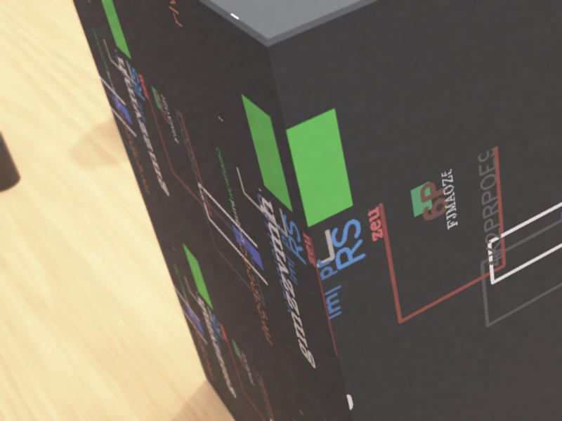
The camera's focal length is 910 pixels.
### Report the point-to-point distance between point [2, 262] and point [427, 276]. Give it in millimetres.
342 millimetres

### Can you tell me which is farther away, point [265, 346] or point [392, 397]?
point [265, 346]

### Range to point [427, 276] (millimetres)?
190 millimetres

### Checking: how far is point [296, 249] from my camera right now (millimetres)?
182 millimetres

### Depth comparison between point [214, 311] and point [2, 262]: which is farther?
point [2, 262]

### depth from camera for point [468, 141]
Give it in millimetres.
178 millimetres

